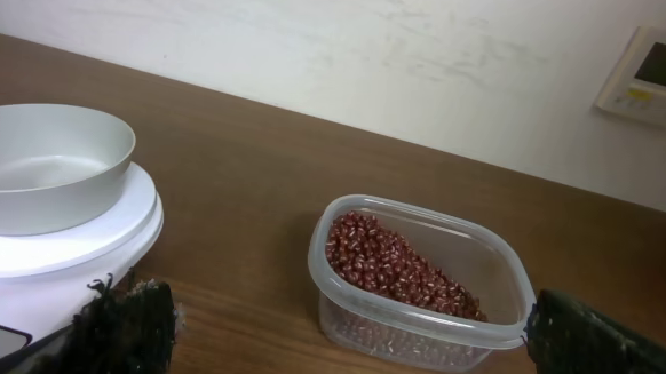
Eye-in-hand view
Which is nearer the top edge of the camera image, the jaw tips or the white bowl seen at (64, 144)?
The white bowl seen at (64, 144)
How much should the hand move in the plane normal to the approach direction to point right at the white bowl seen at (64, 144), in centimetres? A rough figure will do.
Left by 25 cm / down by 4 cm
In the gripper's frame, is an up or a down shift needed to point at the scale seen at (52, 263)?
Down
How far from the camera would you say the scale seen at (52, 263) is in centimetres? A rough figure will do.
24 cm
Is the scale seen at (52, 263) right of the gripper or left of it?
Left
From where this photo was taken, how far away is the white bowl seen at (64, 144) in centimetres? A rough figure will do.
31 cm
